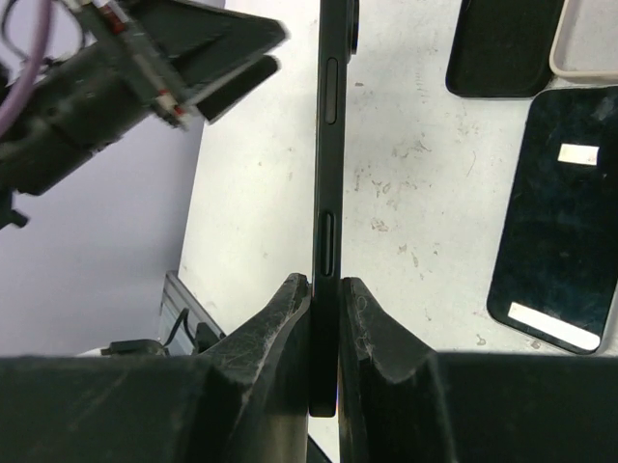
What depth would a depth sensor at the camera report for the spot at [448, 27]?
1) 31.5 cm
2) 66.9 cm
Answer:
1
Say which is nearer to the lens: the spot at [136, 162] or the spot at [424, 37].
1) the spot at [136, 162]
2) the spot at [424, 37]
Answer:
2
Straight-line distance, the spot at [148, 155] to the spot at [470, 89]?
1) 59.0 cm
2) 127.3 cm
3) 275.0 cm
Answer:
1
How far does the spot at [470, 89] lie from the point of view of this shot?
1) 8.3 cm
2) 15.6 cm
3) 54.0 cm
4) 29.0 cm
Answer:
4
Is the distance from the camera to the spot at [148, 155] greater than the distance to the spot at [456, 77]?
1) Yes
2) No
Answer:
1
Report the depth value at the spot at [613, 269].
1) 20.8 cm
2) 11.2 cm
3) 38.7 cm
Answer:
1
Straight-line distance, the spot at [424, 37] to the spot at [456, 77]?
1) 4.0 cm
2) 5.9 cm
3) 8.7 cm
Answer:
2
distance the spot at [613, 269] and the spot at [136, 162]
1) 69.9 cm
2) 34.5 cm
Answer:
1
